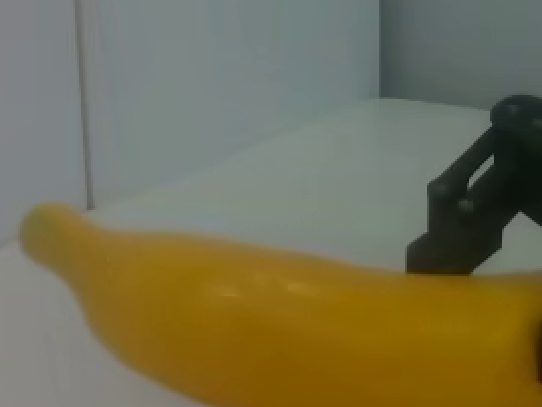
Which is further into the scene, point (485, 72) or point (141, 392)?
point (485, 72)
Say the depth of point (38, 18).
roughly 66.4 cm
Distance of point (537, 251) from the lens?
roughly 66.5 cm
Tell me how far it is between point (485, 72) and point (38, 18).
roughly 44.7 cm
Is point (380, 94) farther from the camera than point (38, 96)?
yes
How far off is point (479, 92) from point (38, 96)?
roughly 44.2 cm
